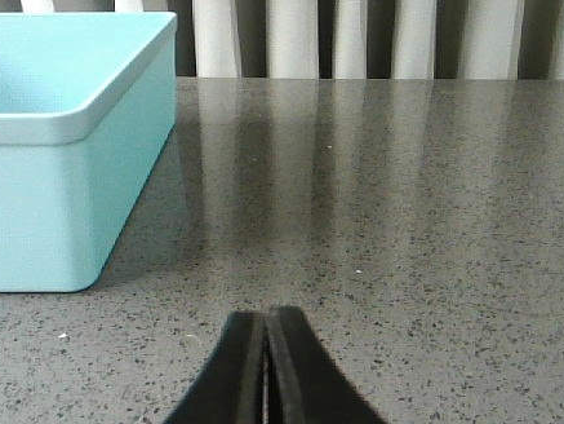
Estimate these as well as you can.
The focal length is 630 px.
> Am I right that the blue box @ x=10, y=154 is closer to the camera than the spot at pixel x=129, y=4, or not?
yes
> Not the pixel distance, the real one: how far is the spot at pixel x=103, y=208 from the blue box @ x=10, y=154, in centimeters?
7 centimeters
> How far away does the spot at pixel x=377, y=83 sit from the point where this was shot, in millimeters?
730 millimeters
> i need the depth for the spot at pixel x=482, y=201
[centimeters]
45 centimeters
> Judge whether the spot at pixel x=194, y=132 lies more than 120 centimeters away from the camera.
no
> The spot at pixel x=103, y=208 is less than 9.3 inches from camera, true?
no
